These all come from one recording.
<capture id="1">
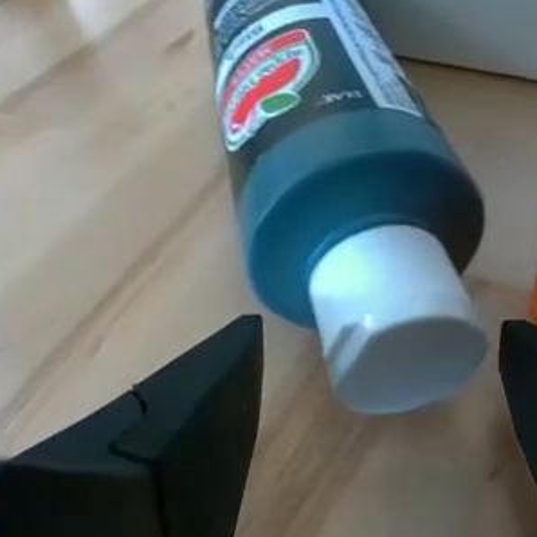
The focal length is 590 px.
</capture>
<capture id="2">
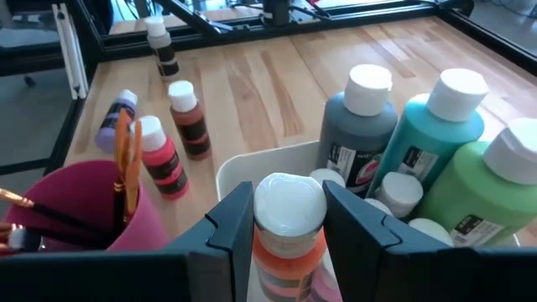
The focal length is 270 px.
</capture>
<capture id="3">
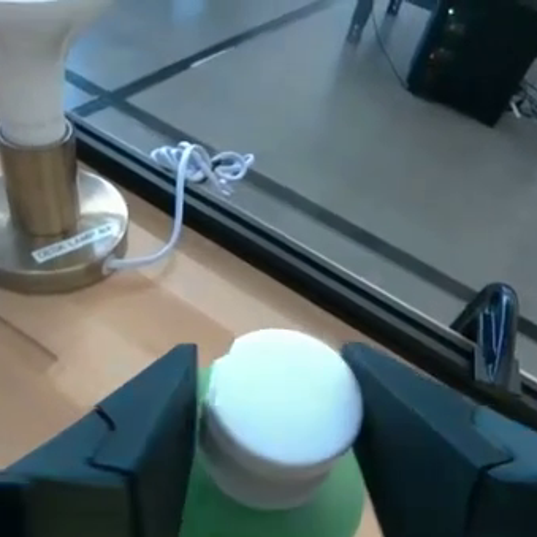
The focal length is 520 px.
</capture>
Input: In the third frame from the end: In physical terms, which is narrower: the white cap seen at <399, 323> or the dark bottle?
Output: The white cap
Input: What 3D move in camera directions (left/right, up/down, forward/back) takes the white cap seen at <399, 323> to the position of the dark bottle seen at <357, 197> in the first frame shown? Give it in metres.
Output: Left 0.006 m / up 0.020 m / forward 0.013 m
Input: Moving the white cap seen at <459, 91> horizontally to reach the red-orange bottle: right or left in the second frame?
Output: Left
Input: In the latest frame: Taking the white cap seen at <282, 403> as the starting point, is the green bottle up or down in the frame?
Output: Down
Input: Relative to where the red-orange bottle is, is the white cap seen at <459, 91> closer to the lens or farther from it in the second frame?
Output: Closer
